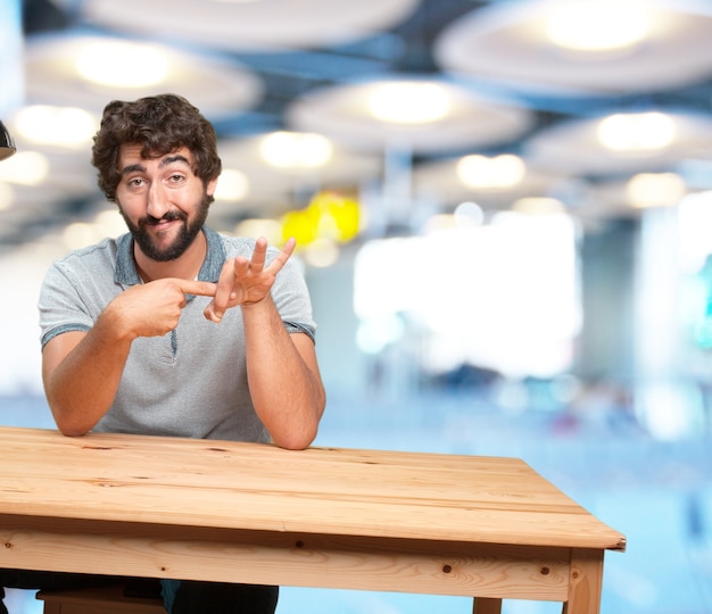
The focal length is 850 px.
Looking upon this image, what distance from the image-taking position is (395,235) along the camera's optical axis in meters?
6.31

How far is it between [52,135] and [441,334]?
317 cm

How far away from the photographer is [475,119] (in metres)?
5.71

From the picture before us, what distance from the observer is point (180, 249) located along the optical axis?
5.03 ft

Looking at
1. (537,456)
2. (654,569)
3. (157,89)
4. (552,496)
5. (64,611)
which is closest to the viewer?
(552,496)

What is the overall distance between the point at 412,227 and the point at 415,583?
547 cm

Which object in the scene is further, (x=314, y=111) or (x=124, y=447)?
(x=314, y=111)

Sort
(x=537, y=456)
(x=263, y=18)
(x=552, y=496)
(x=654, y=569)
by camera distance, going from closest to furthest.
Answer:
(x=552, y=496) → (x=654, y=569) → (x=263, y=18) → (x=537, y=456)

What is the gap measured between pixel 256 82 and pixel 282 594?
12.7ft

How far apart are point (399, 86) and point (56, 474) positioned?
14.8 feet

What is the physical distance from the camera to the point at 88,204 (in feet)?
23.6

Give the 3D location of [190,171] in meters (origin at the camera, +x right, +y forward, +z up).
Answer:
(-0.30, 1.53, 0.24)

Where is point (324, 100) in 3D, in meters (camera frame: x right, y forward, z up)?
(-0.21, 5.65, 1.37)

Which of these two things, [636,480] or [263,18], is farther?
[636,480]

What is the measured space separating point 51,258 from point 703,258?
542cm

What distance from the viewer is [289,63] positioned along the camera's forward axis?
235 inches

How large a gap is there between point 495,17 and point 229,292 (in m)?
3.16

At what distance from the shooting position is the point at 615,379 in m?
6.64

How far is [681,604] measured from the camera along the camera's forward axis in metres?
3.12

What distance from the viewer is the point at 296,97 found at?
6.05m

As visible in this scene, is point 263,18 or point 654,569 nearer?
point 654,569

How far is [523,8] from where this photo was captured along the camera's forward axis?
3.95 m

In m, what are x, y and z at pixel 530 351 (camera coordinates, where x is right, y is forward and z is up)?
(1.31, 6.40, -0.34)
